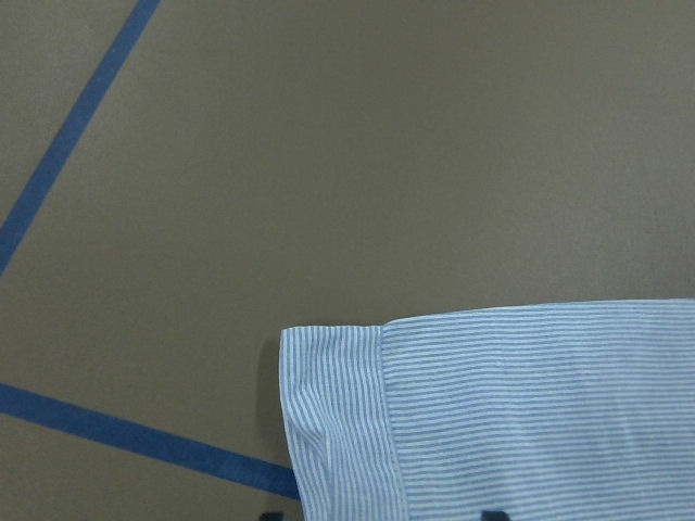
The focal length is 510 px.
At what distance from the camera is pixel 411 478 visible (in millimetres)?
193

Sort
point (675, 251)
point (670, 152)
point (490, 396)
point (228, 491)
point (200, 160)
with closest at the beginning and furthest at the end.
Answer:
point (228, 491)
point (490, 396)
point (200, 160)
point (675, 251)
point (670, 152)

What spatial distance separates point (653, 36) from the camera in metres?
0.313

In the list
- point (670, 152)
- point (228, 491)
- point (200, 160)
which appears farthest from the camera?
point (670, 152)

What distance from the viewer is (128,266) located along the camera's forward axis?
213 millimetres

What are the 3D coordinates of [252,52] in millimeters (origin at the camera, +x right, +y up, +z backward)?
(-50, 109, -262)

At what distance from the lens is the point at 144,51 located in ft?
0.826

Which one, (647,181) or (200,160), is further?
(647,181)

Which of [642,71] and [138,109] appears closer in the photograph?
[138,109]

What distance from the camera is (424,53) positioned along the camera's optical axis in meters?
0.279

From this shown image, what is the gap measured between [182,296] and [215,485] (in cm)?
7.6

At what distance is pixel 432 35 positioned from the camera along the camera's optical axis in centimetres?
28.5

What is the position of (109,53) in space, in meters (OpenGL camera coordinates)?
(-0.118, 0.103, -0.248)

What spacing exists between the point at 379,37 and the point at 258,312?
168 millimetres

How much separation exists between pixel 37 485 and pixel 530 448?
0.622ft

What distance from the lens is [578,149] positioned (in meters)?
0.272

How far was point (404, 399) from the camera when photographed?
0.675 feet

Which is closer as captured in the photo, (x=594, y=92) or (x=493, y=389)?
(x=493, y=389)

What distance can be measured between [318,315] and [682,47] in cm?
28.9

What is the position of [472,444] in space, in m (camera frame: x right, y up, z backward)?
(0.051, -0.073, -0.205)

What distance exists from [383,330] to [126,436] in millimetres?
108

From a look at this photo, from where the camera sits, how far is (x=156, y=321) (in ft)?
0.680

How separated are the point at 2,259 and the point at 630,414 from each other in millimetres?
275
